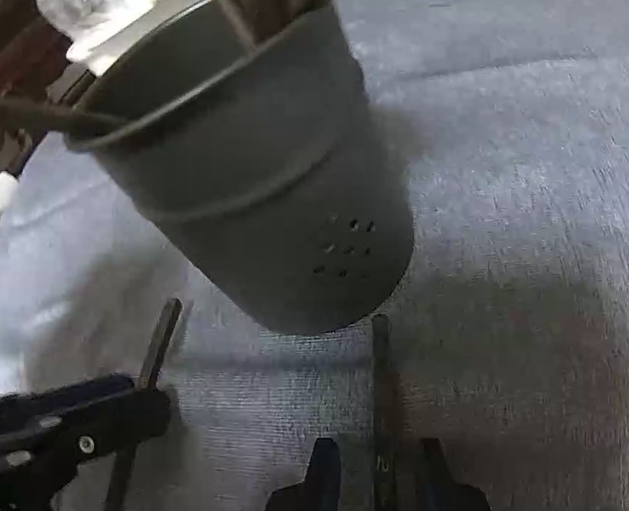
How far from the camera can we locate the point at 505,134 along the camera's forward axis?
0.18 meters

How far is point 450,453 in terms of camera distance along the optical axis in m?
0.11

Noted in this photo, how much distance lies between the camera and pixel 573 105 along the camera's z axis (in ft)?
0.58

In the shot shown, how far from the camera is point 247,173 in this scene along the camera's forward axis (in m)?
0.10

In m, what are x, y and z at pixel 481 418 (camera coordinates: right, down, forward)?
(0.049, 0.047, 0.117)

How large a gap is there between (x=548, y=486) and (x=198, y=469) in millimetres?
117

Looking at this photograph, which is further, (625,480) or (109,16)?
(109,16)

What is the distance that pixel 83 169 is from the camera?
0.34m

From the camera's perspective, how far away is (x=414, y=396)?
5.06 inches

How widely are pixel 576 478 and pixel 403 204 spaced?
0.11 m

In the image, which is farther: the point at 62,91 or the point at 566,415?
the point at 62,91

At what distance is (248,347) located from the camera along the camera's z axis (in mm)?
164

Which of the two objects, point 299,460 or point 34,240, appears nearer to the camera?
point 299,460

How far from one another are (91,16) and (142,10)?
0.05 meters

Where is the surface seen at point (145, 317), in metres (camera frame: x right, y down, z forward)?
(-0.080, 0.026, 0.197)

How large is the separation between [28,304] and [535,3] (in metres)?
0.41

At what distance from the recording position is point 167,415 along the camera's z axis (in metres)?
0.15

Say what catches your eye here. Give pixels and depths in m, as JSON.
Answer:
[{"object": "utensil holder", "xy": [263, 186], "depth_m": 0.101}]
